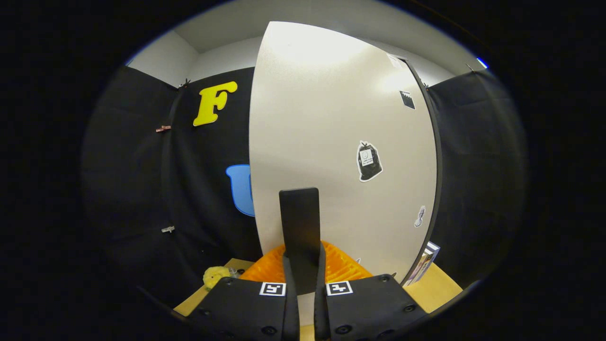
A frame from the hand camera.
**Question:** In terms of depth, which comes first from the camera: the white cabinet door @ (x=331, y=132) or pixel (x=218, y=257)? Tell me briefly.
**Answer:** The white cabinet door @ (x=331, y=132), I think.

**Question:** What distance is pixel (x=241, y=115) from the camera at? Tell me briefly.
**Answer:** Approximately 70.4 centimetres.

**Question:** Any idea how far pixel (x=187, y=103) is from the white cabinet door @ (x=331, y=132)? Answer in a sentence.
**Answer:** It comes to 110.3 centimetres.

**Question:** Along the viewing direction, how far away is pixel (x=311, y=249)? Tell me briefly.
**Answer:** 12.3 centimetres from the camera.

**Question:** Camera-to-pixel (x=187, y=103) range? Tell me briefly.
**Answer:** Approximately 68.5 centimetres.

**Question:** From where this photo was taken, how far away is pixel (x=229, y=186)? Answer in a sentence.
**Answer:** It's about 72.8 centimetres away.

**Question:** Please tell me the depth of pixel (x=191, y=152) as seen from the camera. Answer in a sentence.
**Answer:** Pixel (x=191, y=152) sits about 71.2 centimetres away.

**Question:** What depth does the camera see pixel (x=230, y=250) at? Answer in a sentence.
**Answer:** Its depth is about 74.7 centimetres.

